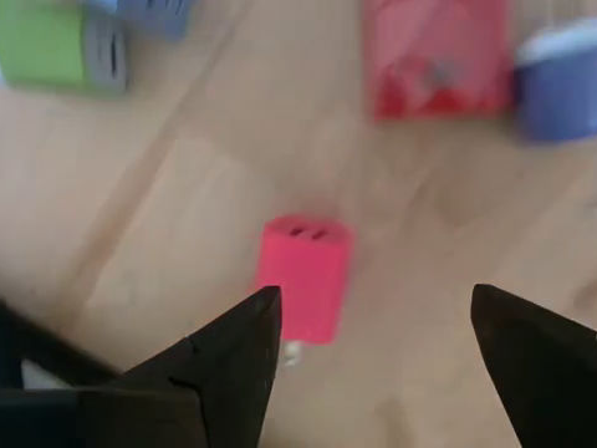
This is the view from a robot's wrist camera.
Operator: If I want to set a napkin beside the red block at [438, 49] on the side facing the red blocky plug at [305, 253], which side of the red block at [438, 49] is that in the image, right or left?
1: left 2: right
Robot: 1
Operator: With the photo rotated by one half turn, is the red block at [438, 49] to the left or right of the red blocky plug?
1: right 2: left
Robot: 2
